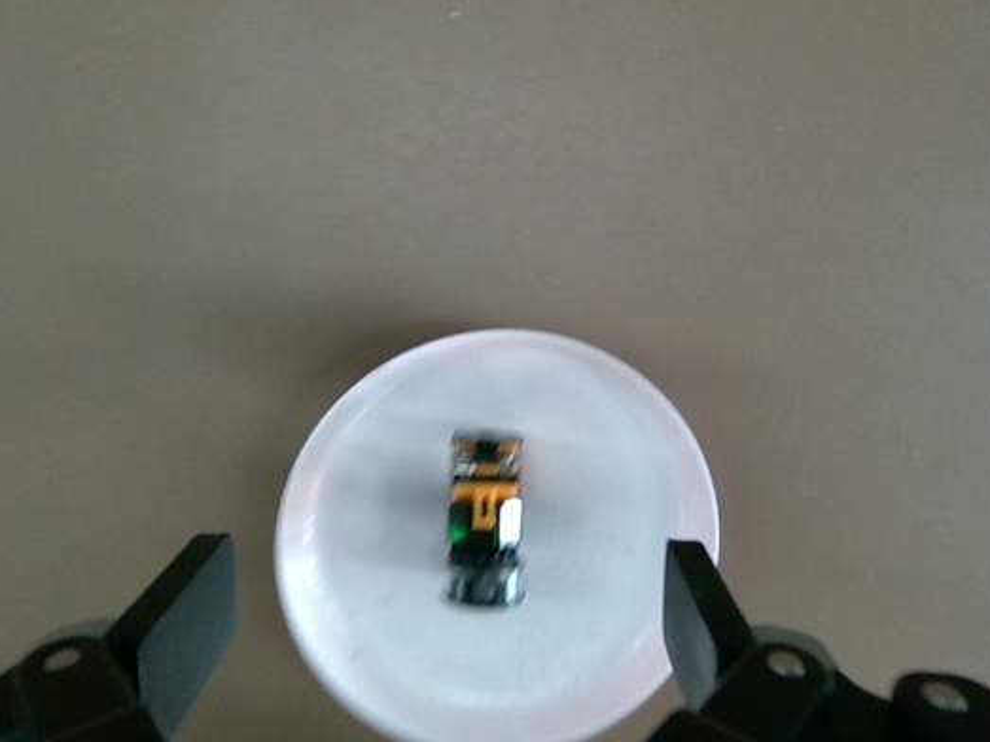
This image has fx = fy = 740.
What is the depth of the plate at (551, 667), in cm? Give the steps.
Real span ≈ 18.3 cm
Edges: (277, 535), (718, 535)
Span in pixels = 718 - 277 = 441 px
Depth = focal length * real span / span in pixels = 740 * 18.3 / 441 = 30.7 cm
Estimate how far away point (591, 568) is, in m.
0.321
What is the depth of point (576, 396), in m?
0.311
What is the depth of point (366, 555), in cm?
31.3
